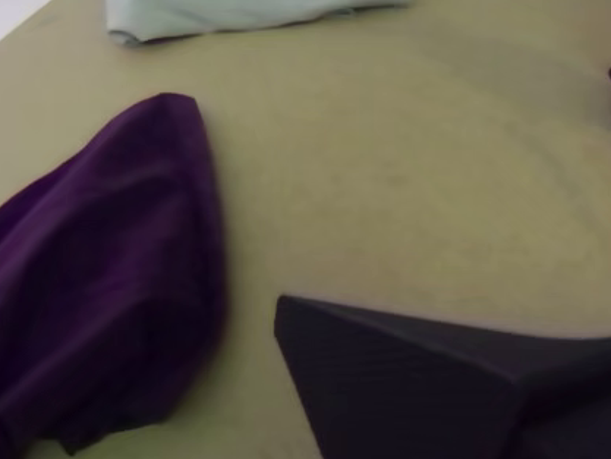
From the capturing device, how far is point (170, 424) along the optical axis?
0.242m

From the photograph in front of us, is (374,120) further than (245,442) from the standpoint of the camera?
Yes

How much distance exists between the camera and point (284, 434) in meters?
0.243

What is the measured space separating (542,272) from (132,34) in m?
0.397

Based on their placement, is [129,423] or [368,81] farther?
[368,81]

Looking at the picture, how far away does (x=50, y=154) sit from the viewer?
359 millimetres

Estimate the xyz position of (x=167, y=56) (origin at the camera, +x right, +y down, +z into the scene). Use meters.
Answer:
(-0.122, -0.160, 0.435)

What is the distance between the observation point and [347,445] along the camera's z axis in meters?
0.086

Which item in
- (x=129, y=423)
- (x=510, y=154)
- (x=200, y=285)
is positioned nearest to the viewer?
(x=129, y=423)

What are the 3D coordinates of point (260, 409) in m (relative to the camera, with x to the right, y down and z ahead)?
(-0.018, 0.092, 0.250)

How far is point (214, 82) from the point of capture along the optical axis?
16.04 inches

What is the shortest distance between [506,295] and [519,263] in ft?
0.084

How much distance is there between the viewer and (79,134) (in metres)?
0.374

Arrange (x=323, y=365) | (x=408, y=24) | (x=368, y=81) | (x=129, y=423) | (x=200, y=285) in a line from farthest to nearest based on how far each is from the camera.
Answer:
(x=408, y=24), (x=368, y=81), (x=200, y=285), (x=129, y=423), (x=323, y=365)

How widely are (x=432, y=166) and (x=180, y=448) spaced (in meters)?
0.241

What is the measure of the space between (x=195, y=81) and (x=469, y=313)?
286 mm

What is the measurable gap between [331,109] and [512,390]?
0.348m

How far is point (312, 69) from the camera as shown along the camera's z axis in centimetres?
41.6

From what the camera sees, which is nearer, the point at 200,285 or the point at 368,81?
the point at 200,285

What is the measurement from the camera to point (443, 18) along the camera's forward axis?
0.467 meters

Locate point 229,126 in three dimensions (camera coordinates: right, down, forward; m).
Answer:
(-0.056, -0.077, 0.374)

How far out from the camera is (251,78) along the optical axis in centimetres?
41.0

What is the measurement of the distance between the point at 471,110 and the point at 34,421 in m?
0.364
